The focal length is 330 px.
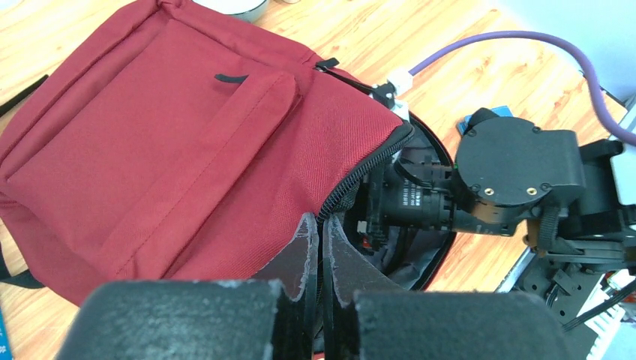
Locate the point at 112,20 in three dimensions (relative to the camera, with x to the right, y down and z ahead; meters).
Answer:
(-0.230, -0.177, 0.348)

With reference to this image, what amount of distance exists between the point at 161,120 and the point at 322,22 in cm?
28.4

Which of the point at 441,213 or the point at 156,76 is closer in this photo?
the point at 441,213

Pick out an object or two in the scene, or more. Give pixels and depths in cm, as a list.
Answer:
- bag [187, 150]: 31.1 cm

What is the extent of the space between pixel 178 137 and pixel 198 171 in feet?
0.16

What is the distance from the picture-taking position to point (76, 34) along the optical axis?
1.414 feet

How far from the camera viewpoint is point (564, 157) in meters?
0.18

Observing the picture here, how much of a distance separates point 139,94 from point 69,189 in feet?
0.37

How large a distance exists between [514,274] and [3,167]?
54.0 centimetres

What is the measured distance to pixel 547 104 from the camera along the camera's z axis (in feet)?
1.56

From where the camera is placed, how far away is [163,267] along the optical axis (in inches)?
10.49

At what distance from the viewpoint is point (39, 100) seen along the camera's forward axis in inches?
12.31

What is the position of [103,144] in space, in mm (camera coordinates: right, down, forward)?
(-208, -37, 304)

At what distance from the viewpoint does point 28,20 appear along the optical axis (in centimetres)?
43.0

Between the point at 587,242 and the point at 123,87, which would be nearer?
the point at 587,242

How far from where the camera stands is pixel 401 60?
1.551 ft

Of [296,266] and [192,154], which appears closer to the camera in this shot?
[296,266]

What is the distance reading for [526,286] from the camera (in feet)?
1.23
